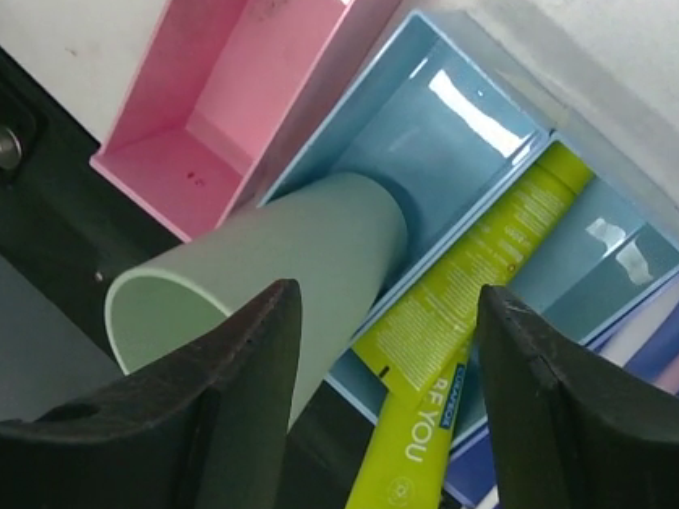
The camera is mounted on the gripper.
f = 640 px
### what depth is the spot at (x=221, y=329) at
11.2 centimetres

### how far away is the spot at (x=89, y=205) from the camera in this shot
44.5 centimetres

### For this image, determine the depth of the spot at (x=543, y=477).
8.1 centimetres

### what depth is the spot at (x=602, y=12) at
28.0 centimetres

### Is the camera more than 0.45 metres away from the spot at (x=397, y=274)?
Nope

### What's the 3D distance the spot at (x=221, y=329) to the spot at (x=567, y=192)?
21.5 centimetres

